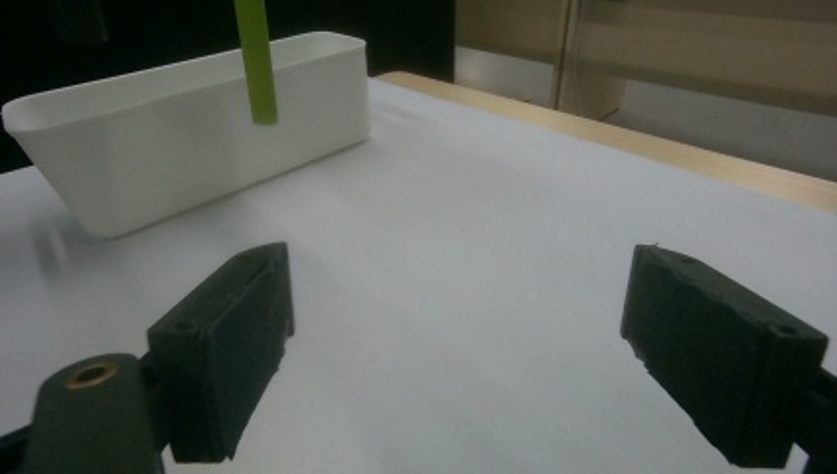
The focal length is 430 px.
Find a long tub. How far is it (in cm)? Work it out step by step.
Position in the image: (186, 129)
Edge pixels: (43, 172), (366, 100)
Size in the image = sqrt((366 - 43)**2 + (172 - 100)**2) = 331 px
Actual size ~ 25.8 cm
Distance from the camera = focal length * actual size / size in the image = 430 * 25.8 / 331 = 33.5 cm
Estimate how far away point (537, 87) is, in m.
2.40
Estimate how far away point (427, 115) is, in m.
0.50
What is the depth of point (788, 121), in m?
1.98
